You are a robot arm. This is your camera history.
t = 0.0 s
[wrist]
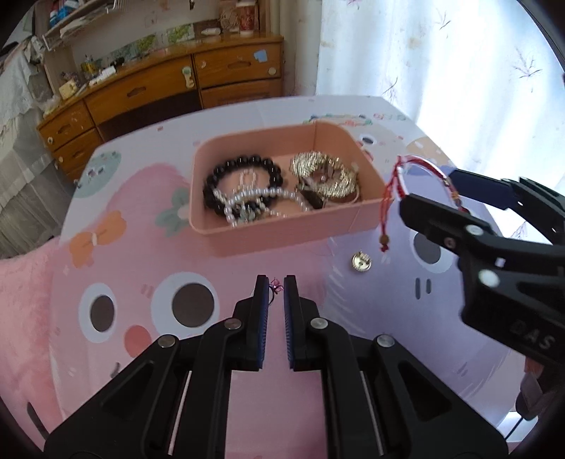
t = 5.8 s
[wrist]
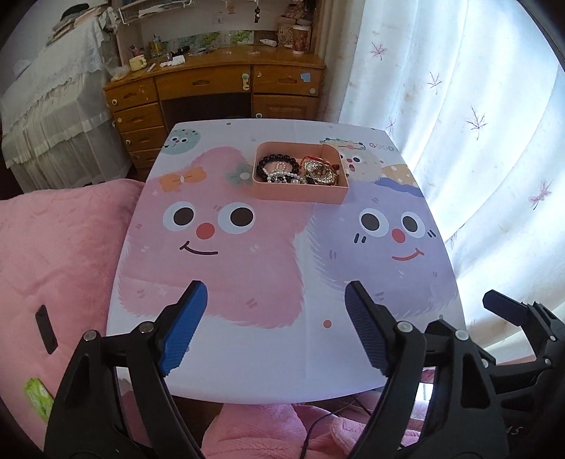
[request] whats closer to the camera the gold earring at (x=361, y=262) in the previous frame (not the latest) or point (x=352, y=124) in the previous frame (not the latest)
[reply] the gold earring at (x=361, y=262) in the previous frame (not the latest)
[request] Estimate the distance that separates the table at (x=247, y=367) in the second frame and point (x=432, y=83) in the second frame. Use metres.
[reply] 0.713 m
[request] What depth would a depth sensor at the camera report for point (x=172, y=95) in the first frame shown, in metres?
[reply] 0.679 m
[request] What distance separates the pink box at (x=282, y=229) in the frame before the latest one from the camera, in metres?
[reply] 0.178 m
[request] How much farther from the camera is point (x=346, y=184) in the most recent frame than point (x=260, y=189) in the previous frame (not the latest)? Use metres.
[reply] 0.175 m
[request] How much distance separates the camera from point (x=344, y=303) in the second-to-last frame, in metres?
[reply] 0.172 m
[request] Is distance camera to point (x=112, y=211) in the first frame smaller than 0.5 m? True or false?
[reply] true
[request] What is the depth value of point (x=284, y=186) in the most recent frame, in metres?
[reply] 0.385 m
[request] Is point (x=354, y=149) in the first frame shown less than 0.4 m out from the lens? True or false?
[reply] true
